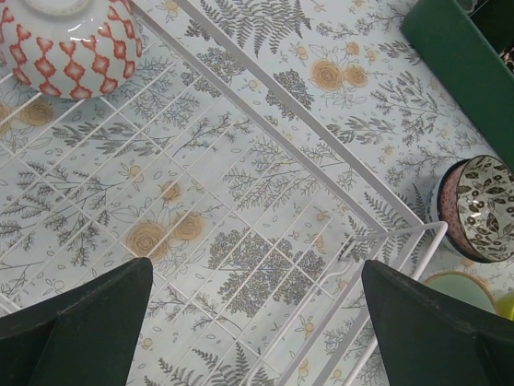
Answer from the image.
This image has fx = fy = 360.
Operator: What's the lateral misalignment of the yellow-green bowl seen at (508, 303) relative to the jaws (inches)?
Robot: right by 10.9 in
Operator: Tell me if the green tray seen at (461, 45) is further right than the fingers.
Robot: yes
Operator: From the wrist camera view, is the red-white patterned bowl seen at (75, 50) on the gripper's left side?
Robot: yes
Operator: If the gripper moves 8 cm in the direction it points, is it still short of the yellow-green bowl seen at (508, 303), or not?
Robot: yes
